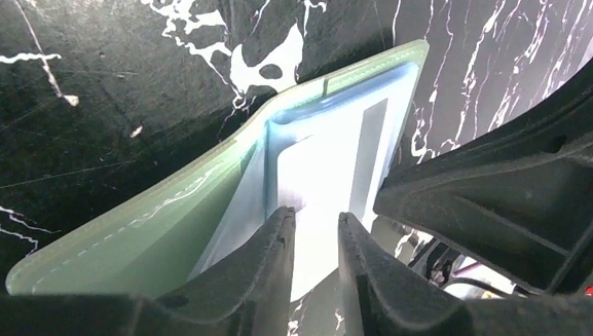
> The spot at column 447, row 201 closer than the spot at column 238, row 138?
No.
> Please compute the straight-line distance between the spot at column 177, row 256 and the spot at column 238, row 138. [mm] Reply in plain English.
The direct distance between the spot at column 177, row 256 and the spot at column 238, row 138 works out to 39 mm.
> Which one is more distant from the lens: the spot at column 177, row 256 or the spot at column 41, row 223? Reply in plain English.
Of the pair the spot at column 177, row 256 and the spot at column 41, row 223, the one farther out is the spot at column 177, row 256.
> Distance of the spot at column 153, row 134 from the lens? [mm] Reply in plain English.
From where the picture was taken, the spot at column 153, row 134 is about 110 mm away.
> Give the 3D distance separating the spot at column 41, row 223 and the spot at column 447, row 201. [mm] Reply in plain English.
The spot at column 41, row 223 and the spot at column 447, row 201 sit about 148 mm from each other.
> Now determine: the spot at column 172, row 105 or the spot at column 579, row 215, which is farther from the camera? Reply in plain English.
When the spot at column 172, row 105 and the spot at column 579, row 215 are compared by camera distance, the farther is the spot at column 579, row 215.
